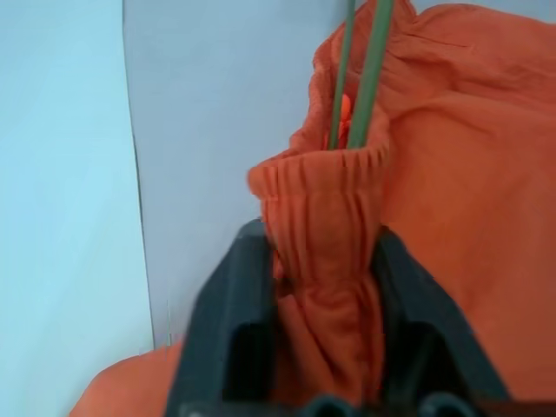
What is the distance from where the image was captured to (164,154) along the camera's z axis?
0.277 m

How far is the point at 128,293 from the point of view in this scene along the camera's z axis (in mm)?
249

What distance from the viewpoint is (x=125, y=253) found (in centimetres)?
26.0

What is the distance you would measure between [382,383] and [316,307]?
0.062 ft

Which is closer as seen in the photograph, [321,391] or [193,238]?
[321,391]

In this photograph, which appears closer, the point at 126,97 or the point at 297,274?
the point at 297,274

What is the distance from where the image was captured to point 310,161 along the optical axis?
64mm

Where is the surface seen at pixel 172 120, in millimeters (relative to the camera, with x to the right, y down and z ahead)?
(-87, -74, 285)

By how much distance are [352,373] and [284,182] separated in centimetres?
4.1

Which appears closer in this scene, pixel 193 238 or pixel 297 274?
pixel 297 274

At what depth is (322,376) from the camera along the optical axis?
0.223ft

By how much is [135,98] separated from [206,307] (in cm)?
29.3

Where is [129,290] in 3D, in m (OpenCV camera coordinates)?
(-0.107, 0.060, 0.250)

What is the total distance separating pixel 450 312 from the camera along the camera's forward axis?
65 millimetres

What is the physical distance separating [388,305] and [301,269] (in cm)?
1.8

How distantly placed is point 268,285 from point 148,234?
0.218 m

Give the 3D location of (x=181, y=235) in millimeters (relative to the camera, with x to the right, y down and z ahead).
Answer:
(-69, 20, 249)

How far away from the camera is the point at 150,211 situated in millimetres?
264

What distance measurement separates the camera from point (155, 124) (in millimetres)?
289

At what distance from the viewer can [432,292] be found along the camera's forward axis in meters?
0.065

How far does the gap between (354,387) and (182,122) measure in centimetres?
25.6
